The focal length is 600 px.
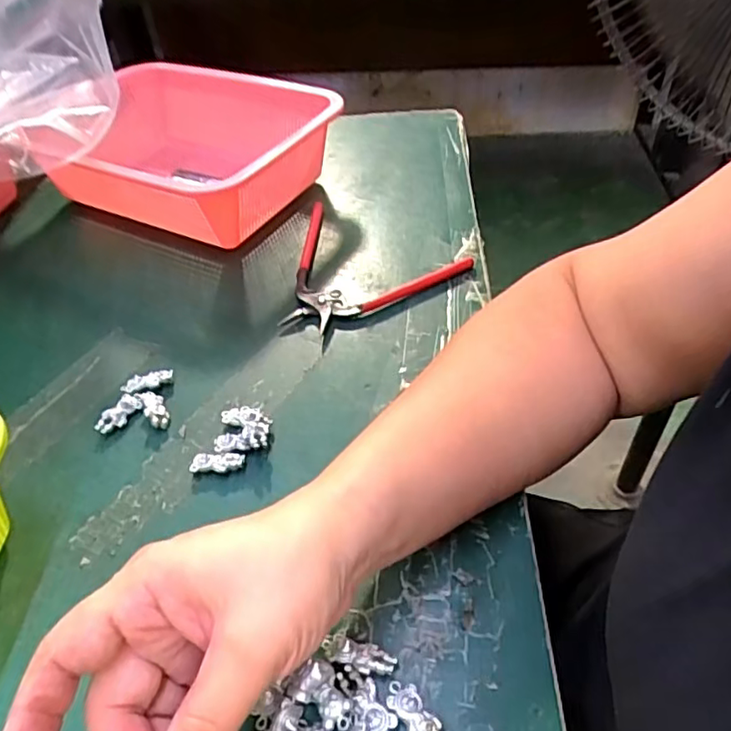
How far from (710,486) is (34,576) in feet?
1.022

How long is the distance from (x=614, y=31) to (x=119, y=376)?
1.849 feet

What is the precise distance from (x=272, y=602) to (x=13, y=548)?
193 millimetres

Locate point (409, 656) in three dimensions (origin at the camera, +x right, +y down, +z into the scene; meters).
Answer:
(0.019, 0.129, 0.265)

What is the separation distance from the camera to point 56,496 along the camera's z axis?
0.338 meters

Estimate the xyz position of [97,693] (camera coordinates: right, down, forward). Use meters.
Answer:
(-0.092, 0.113, 0.206)

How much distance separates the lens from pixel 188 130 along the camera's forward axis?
2.010ft

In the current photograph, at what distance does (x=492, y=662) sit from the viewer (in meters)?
0.262

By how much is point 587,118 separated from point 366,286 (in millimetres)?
2020

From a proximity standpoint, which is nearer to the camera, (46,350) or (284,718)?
(284,718)

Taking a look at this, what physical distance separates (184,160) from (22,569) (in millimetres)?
460

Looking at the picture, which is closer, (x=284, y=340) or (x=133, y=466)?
(x=133, y=466)

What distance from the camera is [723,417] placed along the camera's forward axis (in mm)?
204

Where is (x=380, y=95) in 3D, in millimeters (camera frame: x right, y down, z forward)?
(48, -890, 1973)

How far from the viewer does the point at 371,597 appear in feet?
0.934

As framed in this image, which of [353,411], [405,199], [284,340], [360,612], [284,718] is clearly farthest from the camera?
[405,199]

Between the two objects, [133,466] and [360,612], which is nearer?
[360,612]

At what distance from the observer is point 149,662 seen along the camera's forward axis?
21.5 centimetres

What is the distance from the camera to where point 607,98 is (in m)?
2.110

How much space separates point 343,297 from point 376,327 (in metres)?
0.041

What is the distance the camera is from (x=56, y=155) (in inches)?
18.71

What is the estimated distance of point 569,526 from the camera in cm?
44.4

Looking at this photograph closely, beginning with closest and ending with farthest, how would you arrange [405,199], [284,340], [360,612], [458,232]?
[360,612] → [284,340] → [458,232] → [405,199]
